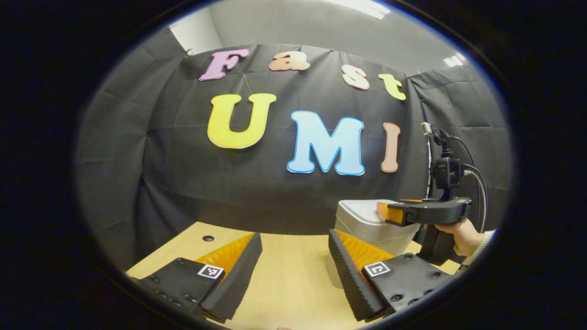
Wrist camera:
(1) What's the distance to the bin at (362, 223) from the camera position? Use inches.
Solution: 10.4 inches
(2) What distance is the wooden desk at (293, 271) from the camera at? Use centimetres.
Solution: 39.7 centimetres
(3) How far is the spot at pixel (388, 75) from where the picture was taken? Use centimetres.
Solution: 80.3 centimetres
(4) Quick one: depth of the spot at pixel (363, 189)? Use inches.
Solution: 28.6 inches
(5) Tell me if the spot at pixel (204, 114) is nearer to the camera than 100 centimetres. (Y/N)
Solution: Y
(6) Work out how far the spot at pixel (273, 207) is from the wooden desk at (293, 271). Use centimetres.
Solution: 35.7 centimetres
